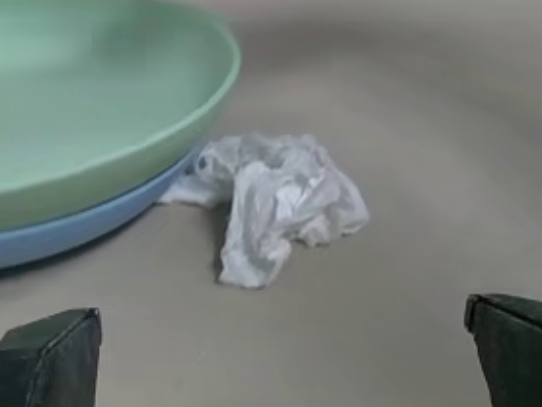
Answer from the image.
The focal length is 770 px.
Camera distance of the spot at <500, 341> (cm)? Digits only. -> 9.9
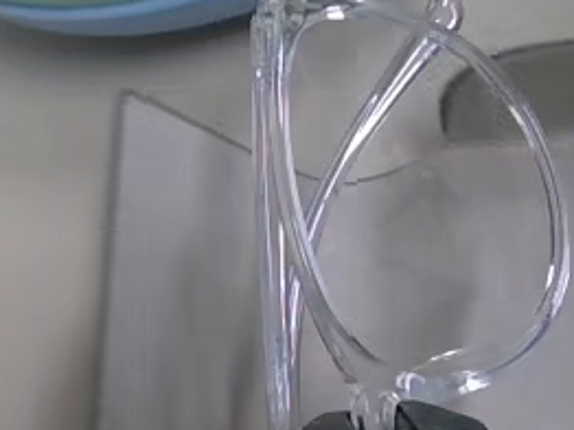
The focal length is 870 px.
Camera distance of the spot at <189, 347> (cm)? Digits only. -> 14.8
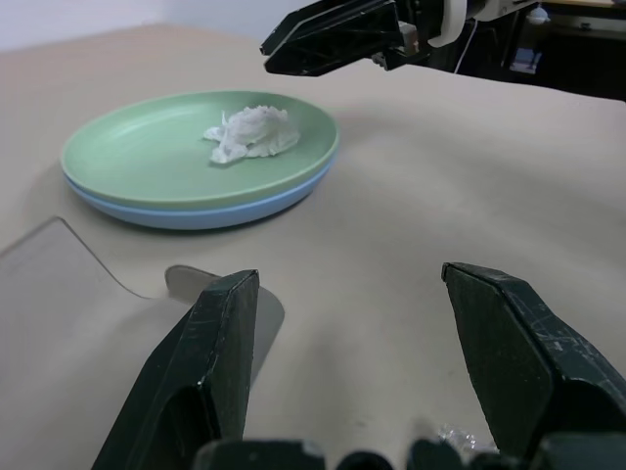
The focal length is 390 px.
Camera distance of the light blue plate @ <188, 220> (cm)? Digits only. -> 22.7
